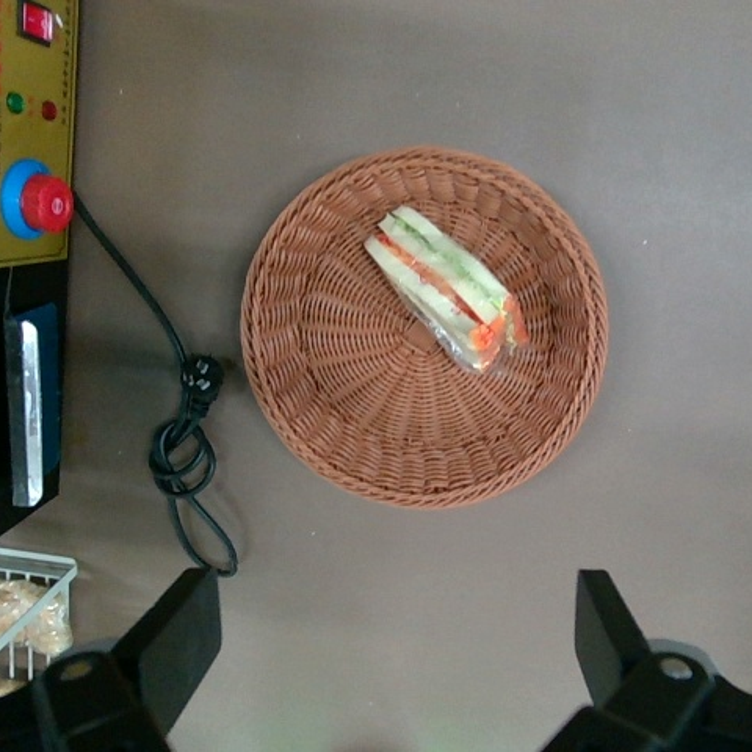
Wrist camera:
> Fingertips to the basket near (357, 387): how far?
I estimate 387 mm.
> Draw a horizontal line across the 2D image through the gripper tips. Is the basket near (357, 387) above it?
Yes.
